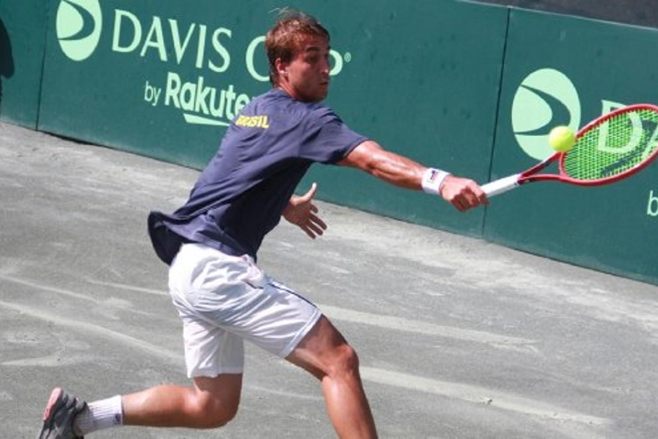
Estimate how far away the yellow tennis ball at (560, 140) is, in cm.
1218.0
